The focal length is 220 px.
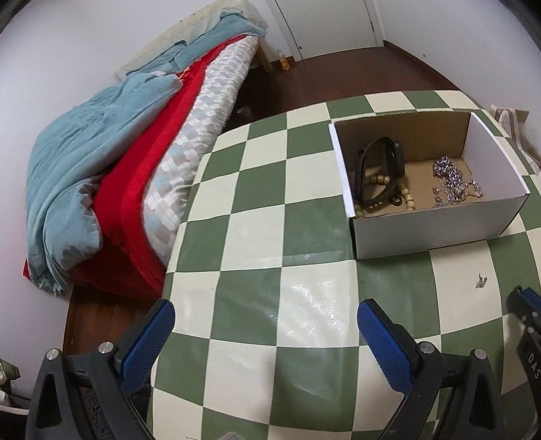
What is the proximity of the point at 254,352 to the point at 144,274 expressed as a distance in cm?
36.4

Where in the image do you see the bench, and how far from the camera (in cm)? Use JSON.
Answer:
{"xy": [263, 272], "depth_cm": 22.8}

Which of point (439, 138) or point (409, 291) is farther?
point (439, 138)

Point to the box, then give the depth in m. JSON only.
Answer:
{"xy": [436, 221], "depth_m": 0.134}

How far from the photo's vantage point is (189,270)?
267 millimetres

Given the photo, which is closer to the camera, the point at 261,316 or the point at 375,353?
the point at 375,353

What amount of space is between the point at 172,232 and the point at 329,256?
0.271 m

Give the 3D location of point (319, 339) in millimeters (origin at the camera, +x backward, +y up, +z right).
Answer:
(-170, -102, 44)

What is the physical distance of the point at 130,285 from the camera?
0.531 metres

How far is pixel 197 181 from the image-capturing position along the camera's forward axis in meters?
0.369

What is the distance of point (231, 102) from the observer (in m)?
0.652

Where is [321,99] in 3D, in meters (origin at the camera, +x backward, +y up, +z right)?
(-1.199, 0.746, 0.317)

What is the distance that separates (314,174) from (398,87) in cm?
132.2

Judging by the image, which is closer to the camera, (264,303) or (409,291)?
(409,291)

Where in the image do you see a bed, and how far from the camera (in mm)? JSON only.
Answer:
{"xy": [147, 163], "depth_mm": 411}

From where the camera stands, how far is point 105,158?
471 mm

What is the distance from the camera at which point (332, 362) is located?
0.505 ft

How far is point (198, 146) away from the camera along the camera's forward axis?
1.561 ft

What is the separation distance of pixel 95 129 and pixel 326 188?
779 millimetres

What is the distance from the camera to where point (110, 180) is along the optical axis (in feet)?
1.467
